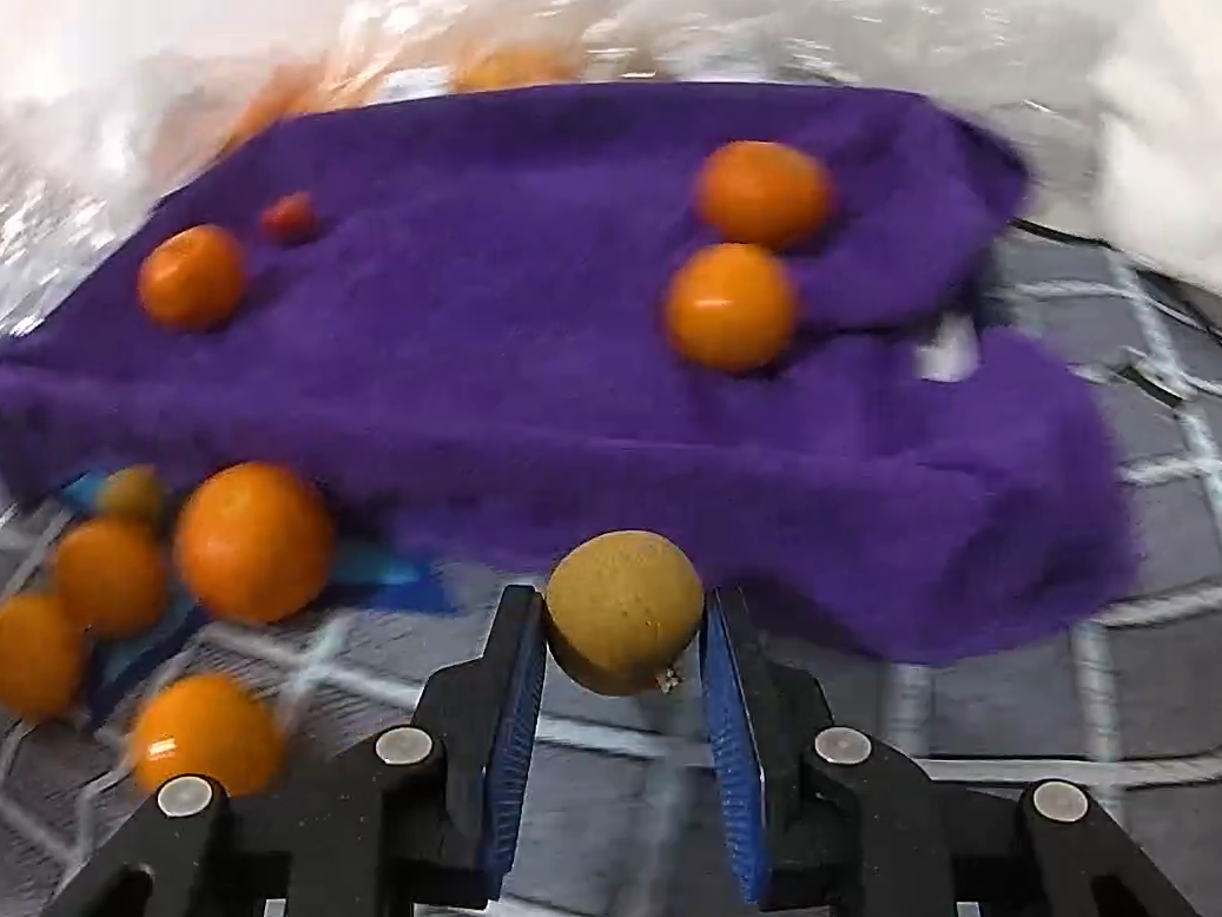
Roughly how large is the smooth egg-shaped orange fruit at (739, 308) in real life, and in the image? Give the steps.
Real size ~ 3.5 cm
Edge pixels: (664, 308), (797, 308)
Apparent size = 797 - 664 = 133 px
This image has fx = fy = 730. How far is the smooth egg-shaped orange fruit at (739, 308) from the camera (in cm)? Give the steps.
Depth = focal length * real size / apparent size = 730 * 3.5 / 133 = 19.2 cm
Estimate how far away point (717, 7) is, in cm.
32.1
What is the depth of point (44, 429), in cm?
19.2
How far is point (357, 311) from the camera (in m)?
0.244
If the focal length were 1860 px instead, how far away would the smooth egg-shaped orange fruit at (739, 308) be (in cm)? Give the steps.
Depth = focal length * real size / apparent size = 1860 * 3.5 / 133 = 48.9 cm
